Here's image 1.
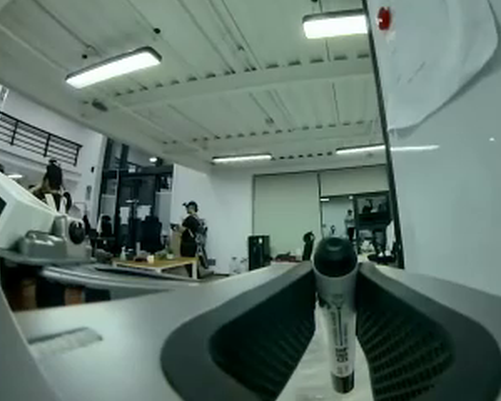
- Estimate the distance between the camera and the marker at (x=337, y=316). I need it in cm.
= 11
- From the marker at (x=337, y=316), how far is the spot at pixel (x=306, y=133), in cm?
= 408
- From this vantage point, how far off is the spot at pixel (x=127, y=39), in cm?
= 217
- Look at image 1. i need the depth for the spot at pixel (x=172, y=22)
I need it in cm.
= 193
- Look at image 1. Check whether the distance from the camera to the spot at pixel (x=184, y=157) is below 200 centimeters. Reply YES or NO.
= NO.
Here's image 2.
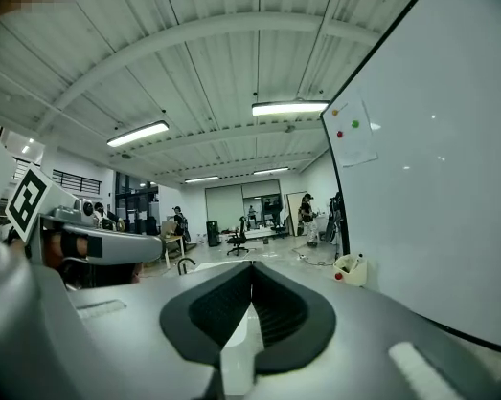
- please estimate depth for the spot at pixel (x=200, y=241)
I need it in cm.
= 474
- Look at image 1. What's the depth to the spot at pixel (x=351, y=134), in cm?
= 366
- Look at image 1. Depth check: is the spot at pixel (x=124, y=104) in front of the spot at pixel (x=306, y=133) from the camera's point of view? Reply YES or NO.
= YES.
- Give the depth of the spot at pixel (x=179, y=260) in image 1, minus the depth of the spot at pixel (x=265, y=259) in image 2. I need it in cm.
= 96
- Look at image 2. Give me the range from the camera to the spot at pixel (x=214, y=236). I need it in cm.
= 481
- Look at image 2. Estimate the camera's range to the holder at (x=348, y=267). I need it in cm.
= 55
